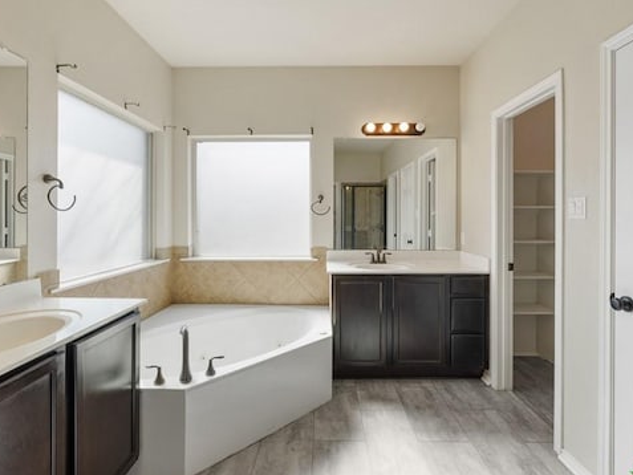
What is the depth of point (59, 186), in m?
2.055
